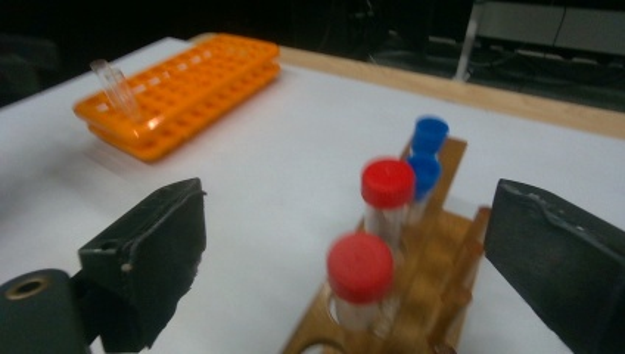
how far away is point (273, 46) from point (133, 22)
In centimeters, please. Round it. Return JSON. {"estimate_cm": 100}
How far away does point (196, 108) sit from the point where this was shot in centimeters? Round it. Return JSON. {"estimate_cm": 37}
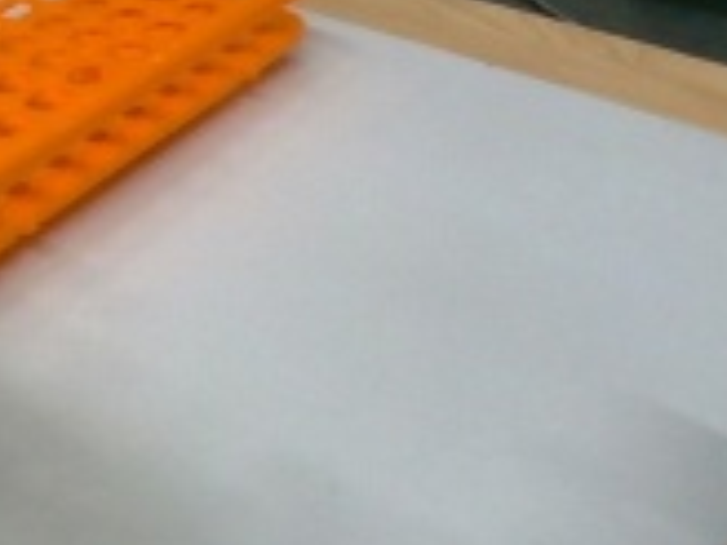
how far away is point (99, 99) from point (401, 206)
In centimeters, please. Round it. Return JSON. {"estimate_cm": 12}
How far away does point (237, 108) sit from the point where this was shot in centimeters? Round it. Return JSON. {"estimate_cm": 43}
